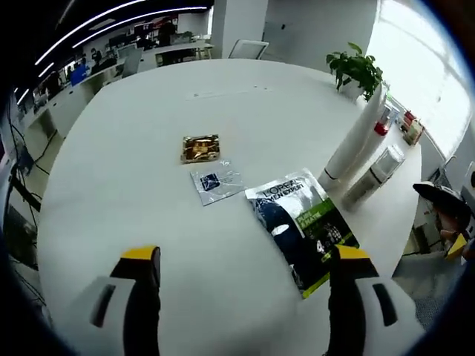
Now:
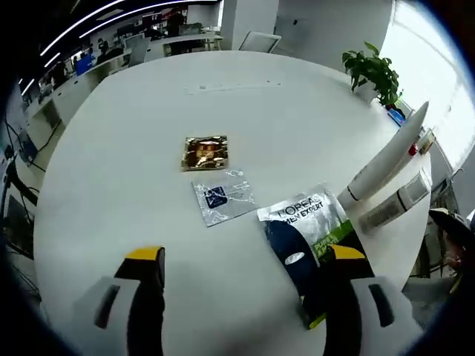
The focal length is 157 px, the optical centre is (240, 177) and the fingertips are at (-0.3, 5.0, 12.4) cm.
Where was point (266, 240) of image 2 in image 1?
[254, 214]
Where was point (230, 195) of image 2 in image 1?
[222, 180]
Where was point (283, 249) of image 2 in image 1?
[270, 222]
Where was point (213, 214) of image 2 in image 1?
[208, 195]
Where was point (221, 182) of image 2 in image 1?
[214, 170]
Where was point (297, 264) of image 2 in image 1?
[284, 235]
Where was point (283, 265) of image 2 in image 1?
[270, 236]
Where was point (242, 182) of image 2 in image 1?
[232, 169]
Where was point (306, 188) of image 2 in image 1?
[288, 172]
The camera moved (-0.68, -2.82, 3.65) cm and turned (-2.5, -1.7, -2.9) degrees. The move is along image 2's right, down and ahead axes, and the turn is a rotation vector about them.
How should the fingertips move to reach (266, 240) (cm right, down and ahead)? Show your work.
Same point in image 1: (254, 214)
Lens distortion: too large to triangulate
Estimated depth ≈ 15.8 cm
Right of the camera ≈ 2.8 cm
Down from the camera ≈ 6.8 cm
From the fingertips = (right, down, depth) − fingertips = (2.8, 6.8, 15.8) − (-0.3, 5.0, 12.4) = (3.1, 1.8, 3.4) cm
Would closing now pinch that exact spot? no
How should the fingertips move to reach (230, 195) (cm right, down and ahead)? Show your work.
Same point in image 1: (222, 180)
Lens distortion: small
Without the rotation = (222, 180) rotated by (2.5, 1.7, 2.9) degrees = (227, 172)
Disparity in y = 172 − 195 = -23 px
Pixels from centre = 172 − 177 = -5 px
Depth = (focal length × move down − pixels from centre × move ahead) / disparity = (157 × (-2.82) − (-5) × 3.65) / (-23) = (-442.74 − (-18.25)) / (-23) = -424.49 / (-23) = 18.5 cm
Right of the camera = (x − centre x) × depth / focal length = (230 − 240) × 18.5 / 157 = -1.2 cm
Down from the camera = (y − centre y) × depth / focal length = (195 − 177) × 18.5 / 157 = 2.1 cm
From the fingertips = (right, down, depth) − fingertips = (-1.2, 2.1, 18.5) − (-0.3, 5.0, 12.4) = (-0.9, -2.9, 6.1) cm
Would closing now pinch that exact spot? no
